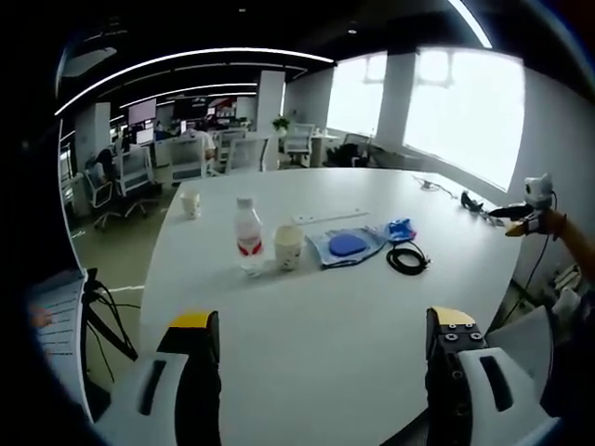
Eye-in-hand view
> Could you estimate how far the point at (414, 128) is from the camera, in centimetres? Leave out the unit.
237.2
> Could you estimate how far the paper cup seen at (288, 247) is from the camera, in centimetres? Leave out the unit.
39.1
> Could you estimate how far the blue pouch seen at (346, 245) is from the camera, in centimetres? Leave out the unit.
51.3
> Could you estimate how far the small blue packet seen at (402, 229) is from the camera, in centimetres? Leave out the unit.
60.6
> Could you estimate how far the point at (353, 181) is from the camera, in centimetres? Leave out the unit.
105.3
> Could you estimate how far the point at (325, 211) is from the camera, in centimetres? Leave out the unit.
70.4
